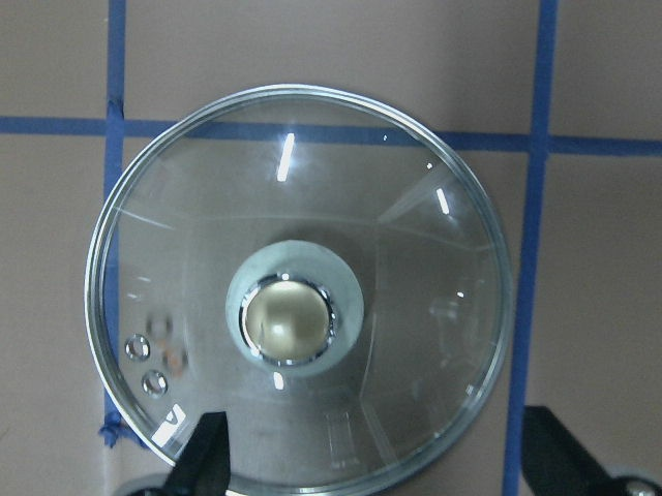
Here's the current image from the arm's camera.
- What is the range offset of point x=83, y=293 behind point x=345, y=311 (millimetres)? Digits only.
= 40
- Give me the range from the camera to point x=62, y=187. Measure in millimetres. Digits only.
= 274
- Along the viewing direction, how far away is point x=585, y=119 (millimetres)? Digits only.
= 266
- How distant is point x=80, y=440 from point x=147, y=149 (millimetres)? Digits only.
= 180
